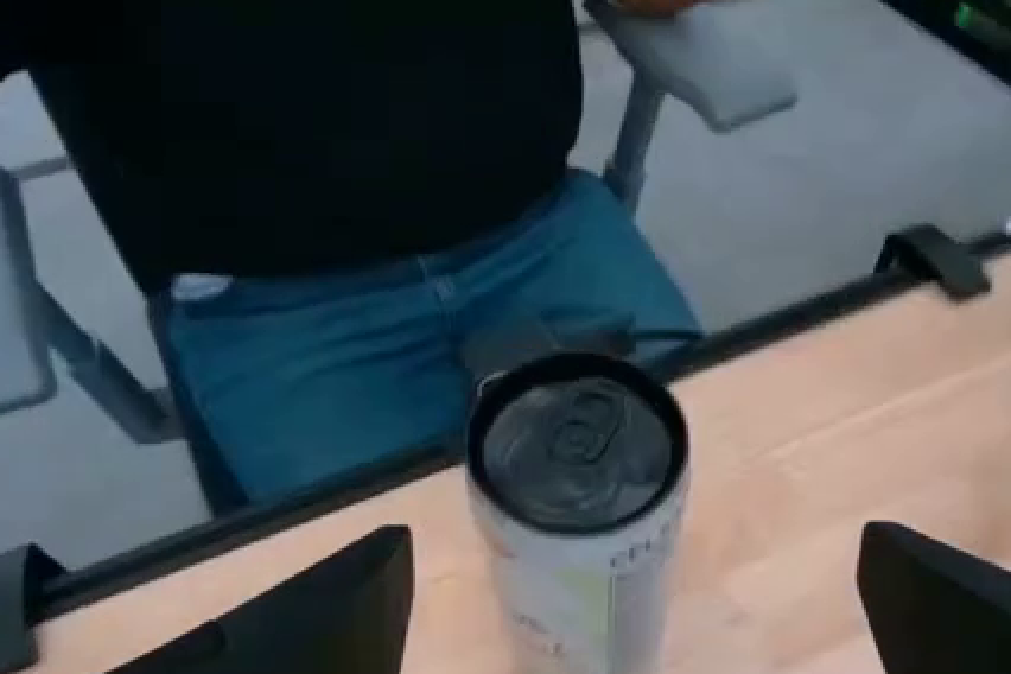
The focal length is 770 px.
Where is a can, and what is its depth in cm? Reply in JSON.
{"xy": [575, 423], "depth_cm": 19.2}
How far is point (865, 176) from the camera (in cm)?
160.8
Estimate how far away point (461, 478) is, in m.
0.360
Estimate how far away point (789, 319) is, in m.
0.414
